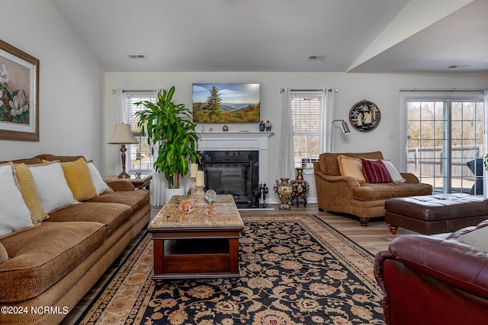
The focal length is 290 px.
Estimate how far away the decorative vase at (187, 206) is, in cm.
240.2
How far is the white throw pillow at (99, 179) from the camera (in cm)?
329.9
